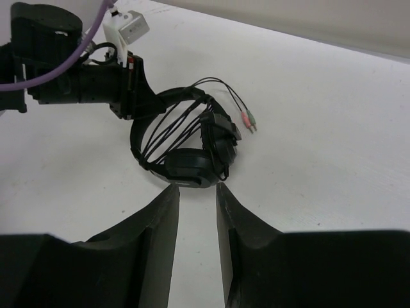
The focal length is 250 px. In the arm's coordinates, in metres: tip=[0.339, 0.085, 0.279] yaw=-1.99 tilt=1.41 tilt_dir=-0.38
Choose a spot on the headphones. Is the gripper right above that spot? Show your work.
Headphones: at (186, 137)
Going straight down, the gripper lands at: (249, 256)
Error right in the picture ≈ -0.088 m
Error up in the picture ≈ 0.198 m
Picture right, in the arm's axes = (cos(yaw), sin(yaw)) = (cos(-1.99), sin(-1.99)) = (-0.407, -0.913)
Picture up, in the arm's axes = (-sin(yaw), cos(yaw)) = (0.913, -0.407)
Move = error right * picture right + error up * picture up = -0.088 * (-0.407, -0.913) + 0.198 * (0.913, -0.407) = (0.217, 0.000) m
Goal = tip + move = (0.339, 0.085) + (0.217, 0.000) = (0.556, 0.085) m
Length of the move = sqrt(0.217^2 + 0.000^2) = 0.217 m
Lined up (within 0.02 m)? 0.217 >= 0.02, so no
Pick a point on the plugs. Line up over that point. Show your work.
Plugs: at (248, 121)
Going straight down, the gripper lands at: (249, 256)
Error right in the picture ≈ 0.022 m
Error up in the picture ≈ 0.229 m
Picture right, in the arm's axes = (cos(yaw), sin(yaw)) = (cos(-1.99), sin(-1.99)) = (-0.407, -0.913)
Picture up, in the arm's axes = (-sin(yaw), cos(yaw)) = (0.913, -0.407)
Move = error right * picture right + error up * picture up = 0.022 * (-0.407, -0.913) + 0.229 * (0.913, -0.407) = (0.200, -0.113) m
Goal = tip + move = (0.339, 0.085) + (0.200, -0.113) = (0.539, -0.028) m
Length of the move = sqrt(0.200^2 + (-0.113)^2) = 0.230 m
Lined up before moving (within 0.02 m)? 0.230 >= 0.02, so no
